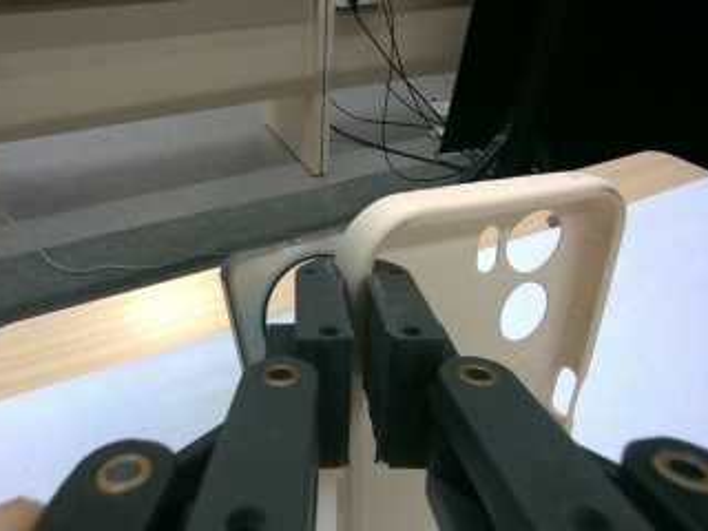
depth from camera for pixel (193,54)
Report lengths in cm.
Around 141.3cm.
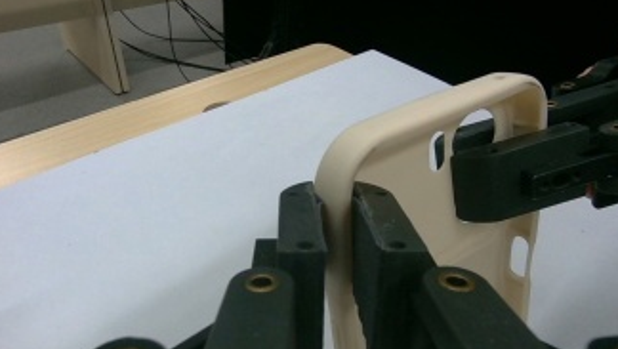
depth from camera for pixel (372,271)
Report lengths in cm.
Around 7.8cm.
